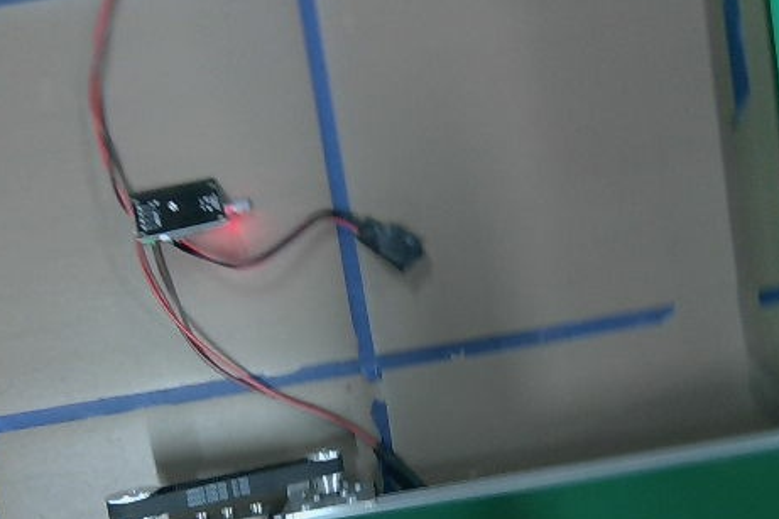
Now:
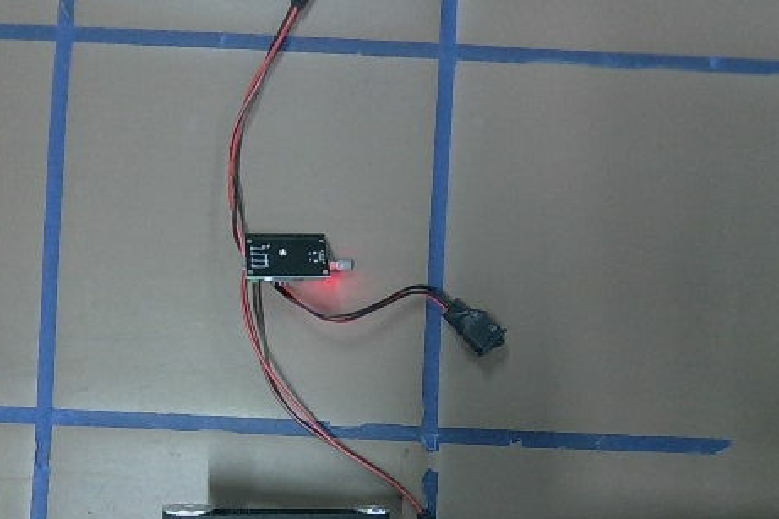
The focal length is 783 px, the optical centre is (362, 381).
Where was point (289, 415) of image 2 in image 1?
[221, 374]
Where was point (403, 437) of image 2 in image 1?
[342, 372]
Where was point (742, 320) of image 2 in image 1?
[665, 178]
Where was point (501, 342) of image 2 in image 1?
[420, 253]
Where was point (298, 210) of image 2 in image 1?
[181, 158]
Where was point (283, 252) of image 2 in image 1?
[173, 206]
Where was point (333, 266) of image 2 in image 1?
[230, 209]
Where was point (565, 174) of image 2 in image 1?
[453, 61]
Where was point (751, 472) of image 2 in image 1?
[700, 332]
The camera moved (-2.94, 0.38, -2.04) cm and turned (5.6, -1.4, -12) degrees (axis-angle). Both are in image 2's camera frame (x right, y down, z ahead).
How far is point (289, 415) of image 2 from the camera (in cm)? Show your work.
Same point in image 1: (221, 374)
Lens distortion: small
With the camera's turn undone = (221, 374) rotated by (-5.6, 1.4, 12) degrees = (237, 423)
Disparity in x = 237 - 289 = -52 px
Pixels from centre = 237 - 362 = -125 px
Depth = (focal length · move right - pixels from centre · move ahead) / disparity = (783 · (-2.94) - (-125) · (-2.04)) / (-52) = (-2302.02 - 255) / (-52) = -2557.02 / (-52) = 49.2 cm
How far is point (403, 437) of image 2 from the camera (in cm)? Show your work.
Same point in image 1: (342, 372)
Lens distortion: small
With the camera's turn undone = (342, 372) rotated by (-5.6, 1.4, 12) degrees = (355, 446)
Disparity in x = 355 - 403 = -48 px
Pixels from centre = 355 - 362 = -7 px
Depth = (focal length · move right - pixels from centre · move ahead) / disparity = (783 · (-2.94) - (-7) · (-2.04)) / (-48) = (-2302.02 - 14.28) / (-48) = -2316.3 / (-48) = 48.3 cm
